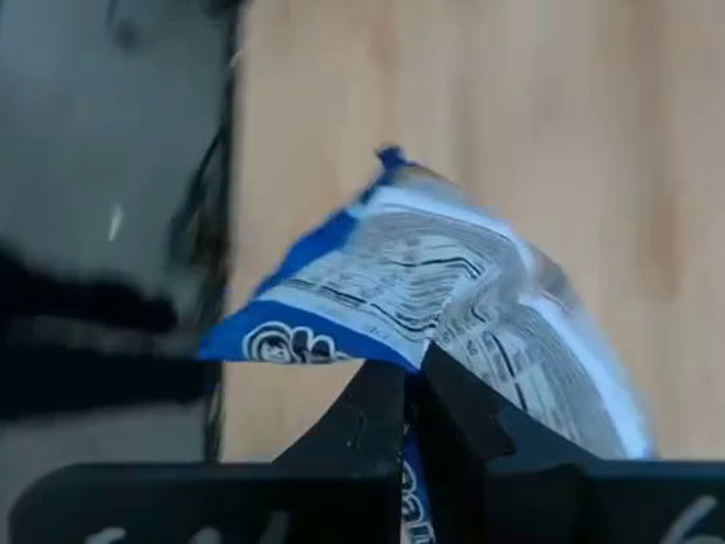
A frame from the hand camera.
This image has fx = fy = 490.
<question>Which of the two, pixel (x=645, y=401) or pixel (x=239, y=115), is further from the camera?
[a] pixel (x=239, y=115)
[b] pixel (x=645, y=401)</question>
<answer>[a]</answer>
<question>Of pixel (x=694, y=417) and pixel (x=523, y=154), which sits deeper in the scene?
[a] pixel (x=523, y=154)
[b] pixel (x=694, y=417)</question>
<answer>[a]</answer>
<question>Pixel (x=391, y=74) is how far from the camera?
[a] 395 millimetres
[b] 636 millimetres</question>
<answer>[a]</answer>
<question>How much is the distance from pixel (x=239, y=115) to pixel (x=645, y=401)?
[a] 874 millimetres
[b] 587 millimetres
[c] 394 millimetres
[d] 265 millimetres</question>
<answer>[c]</answer>
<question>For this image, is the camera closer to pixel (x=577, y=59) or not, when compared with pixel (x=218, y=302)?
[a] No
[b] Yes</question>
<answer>[b]</answer>
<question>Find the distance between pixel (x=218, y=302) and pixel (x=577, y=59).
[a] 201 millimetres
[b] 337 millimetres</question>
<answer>[b]</answer>
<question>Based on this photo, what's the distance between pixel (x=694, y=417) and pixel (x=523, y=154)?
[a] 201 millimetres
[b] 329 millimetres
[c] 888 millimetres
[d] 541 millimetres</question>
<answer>[a]</answer>
